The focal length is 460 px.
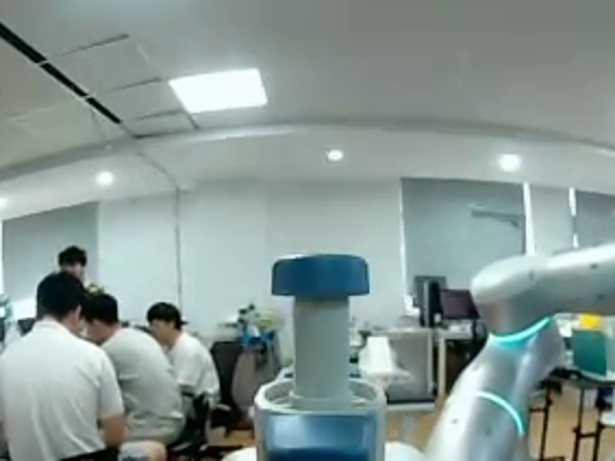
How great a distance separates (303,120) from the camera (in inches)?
153.74

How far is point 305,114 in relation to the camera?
379.1 cm

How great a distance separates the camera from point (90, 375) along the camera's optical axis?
4.604ft

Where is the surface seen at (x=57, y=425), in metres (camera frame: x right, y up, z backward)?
(-0.841, -0.585, -1.268)

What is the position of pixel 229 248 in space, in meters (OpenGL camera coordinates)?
(-0.899, -0.197, -5.326)

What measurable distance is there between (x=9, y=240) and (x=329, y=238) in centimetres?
423.5

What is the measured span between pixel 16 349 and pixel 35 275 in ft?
15.27

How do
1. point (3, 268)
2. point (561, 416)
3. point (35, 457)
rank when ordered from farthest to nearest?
point (3, 268) → point (561, 416) → point (35, 457)

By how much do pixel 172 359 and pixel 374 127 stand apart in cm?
247.7

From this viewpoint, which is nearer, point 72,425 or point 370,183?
point 72,425

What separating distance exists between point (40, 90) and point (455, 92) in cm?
284.5

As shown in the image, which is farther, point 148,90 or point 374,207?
point 374,207

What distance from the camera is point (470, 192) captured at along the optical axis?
559.1 cm

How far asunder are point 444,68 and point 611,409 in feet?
11.37

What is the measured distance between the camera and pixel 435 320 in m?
5.16

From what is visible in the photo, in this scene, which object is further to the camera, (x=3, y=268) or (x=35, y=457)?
(x=3, y=268)

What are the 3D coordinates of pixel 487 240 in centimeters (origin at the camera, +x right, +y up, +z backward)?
(224.4, -3.5, -552.9)

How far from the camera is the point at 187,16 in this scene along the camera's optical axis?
2181 millimetres

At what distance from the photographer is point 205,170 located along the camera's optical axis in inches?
192.47

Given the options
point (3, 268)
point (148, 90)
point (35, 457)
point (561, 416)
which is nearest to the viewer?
point (35, 457)

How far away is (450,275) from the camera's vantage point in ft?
17.91

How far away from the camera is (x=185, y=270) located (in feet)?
17.38

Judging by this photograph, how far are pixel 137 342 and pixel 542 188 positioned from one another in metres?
5.37
